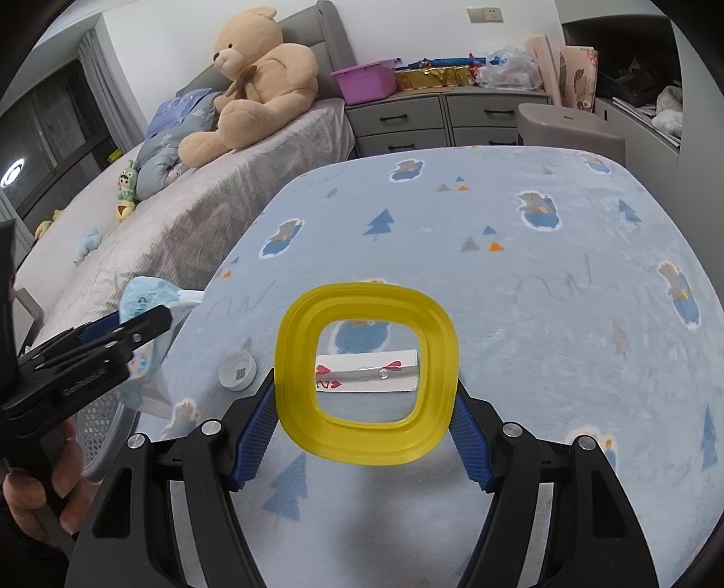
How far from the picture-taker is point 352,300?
0.106 metres

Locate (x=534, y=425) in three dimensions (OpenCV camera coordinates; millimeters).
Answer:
(112, 80, 143)

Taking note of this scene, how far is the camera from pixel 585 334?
16.7 centimetres

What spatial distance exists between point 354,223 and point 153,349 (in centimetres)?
27.6

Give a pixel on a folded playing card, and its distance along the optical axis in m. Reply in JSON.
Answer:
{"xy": [367, 373], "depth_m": 0.196}

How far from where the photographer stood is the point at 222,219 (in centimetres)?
66.2

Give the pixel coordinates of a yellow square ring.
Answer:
(367, 299)

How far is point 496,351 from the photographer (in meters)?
0.187

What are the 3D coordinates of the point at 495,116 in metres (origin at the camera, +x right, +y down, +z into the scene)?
(0.558, -0.782, 0.871)

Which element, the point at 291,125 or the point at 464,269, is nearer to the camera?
the point at 464,269

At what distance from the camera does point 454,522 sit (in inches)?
4.76

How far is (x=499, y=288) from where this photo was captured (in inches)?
8.73

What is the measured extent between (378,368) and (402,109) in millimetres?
1222

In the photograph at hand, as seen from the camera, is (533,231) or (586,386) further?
(533,231)

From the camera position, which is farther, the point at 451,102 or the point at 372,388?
the point at 451,102

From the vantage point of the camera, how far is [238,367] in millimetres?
246

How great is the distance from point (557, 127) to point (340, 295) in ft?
2.144

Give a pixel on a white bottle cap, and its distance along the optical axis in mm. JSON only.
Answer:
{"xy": [238, 370], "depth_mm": 245}

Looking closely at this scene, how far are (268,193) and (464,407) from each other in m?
0.866

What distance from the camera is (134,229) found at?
0.656 m
